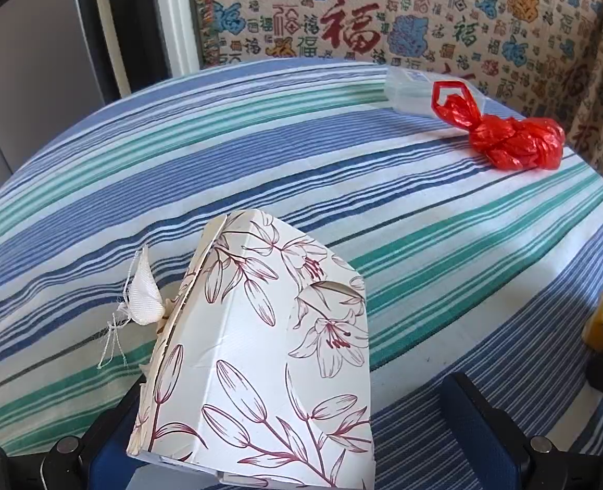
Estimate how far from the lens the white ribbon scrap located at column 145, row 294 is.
8.8 centimeters
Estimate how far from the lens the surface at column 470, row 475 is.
7.6 centimeters
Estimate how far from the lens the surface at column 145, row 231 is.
15.6 centimeters
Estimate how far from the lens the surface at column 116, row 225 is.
16.2 centimeters
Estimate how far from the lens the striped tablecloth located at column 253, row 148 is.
21.0 centimeters
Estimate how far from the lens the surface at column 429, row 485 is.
7.6 centimeters
